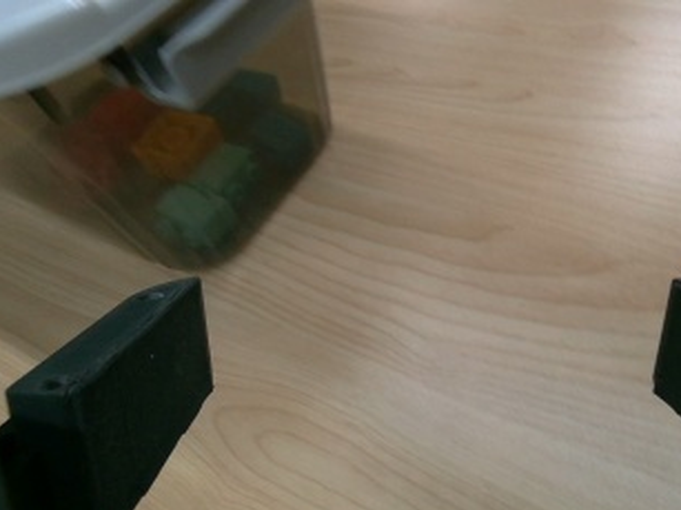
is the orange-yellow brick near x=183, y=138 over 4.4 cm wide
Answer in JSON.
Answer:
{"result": false}
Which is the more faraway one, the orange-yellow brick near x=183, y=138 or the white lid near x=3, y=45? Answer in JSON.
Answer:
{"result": "orange-yellow brick"}
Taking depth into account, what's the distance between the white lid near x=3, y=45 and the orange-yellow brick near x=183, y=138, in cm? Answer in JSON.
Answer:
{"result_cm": 6.8}
